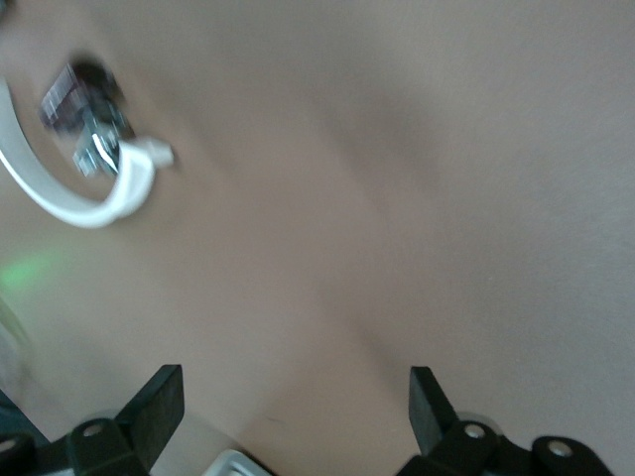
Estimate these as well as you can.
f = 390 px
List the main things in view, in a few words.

White curved band, shiny metallic piece, black gripper fingers, plain pale surface

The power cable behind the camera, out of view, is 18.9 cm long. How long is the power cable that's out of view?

The power cable is 18.9 cm long.

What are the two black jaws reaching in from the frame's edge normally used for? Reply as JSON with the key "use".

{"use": "gripping and holding objects"}

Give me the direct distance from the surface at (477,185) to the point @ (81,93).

About 26.6 centimetres.

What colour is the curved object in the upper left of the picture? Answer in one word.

White

